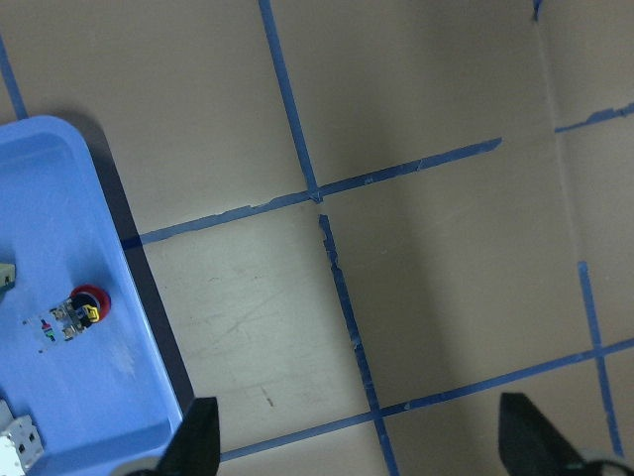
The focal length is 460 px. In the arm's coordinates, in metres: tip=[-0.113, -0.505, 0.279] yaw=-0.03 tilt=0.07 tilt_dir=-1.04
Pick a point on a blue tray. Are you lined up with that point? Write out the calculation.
Blue tray: at (97, 397)
Where the gripper would land: (322, 252)
Gap right in the image ~ -0.224 m
Gap up in the image ~ -0.142 m
Image right, in the arm's axes = (cos(yaw), sin(yaw)) = (cos(-0.03), sin(-0.03)) = (1.000, -0.030)
Image up, in the arm's axes = (-sin(yaw), cos(yaw)) = (0.030, 1.000)
Move = gap right * image right + gap up * image up = -0.224 * (1.000, -0.030) + (-0.142) * (0.030, 1.000) = (-0.228, -0.135) m
Goal = tip + move = (-0.113, -0.505) + (-0.228, -0.135) = (-0.341, -0.640) m
Distance to move = sqrt((-0.228)**2 + (-0.135)**2) = 0.265 m
Lined up (within 0.02 m)? 0.265 >= 0.02, so no
